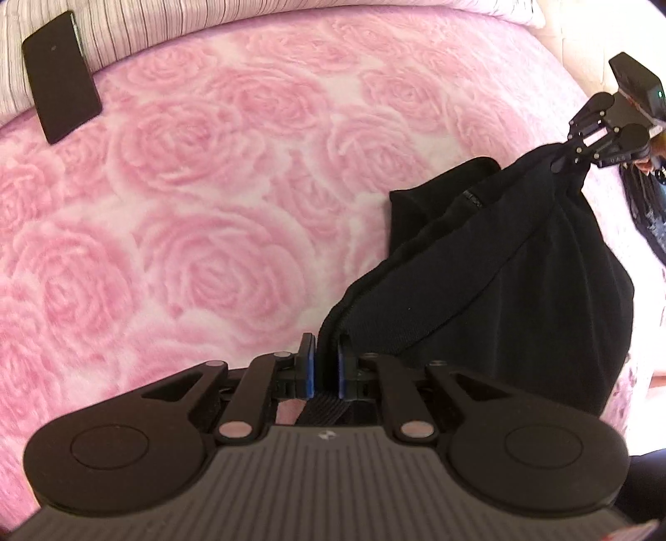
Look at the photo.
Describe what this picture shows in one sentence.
Two black grippers are at a dark garment on a bed-like surface covered in pink rose-patterned fabric, with a flat phone-like object lying near a striped edge.
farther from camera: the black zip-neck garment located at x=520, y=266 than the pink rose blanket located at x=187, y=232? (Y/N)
Y.
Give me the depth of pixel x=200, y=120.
25.9 centimetres.
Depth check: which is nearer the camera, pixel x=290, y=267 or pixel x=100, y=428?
Pixel x=100, y=428.
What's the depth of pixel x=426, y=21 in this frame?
43.7 centimetres.
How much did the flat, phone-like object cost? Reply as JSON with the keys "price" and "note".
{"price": null, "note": "The photo can't show what the object cost."}
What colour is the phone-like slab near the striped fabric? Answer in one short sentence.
It is black.
